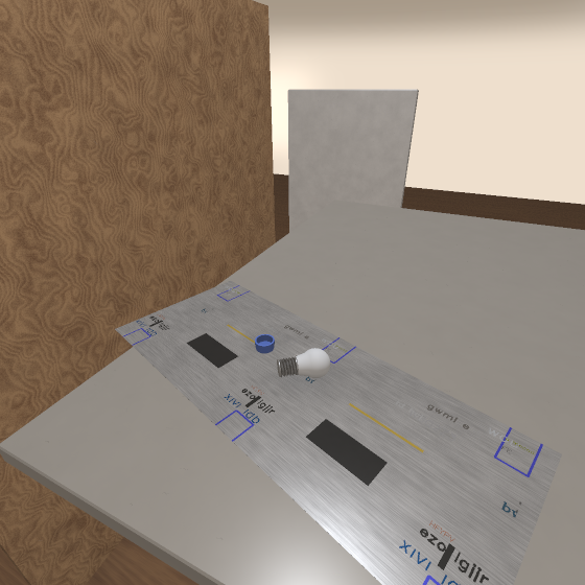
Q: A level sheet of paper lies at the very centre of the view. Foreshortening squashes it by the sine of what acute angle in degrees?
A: 30
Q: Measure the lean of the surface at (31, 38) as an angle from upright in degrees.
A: 0
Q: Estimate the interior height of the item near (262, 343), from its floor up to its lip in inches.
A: 0.5
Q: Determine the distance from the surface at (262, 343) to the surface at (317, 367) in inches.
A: 4.8
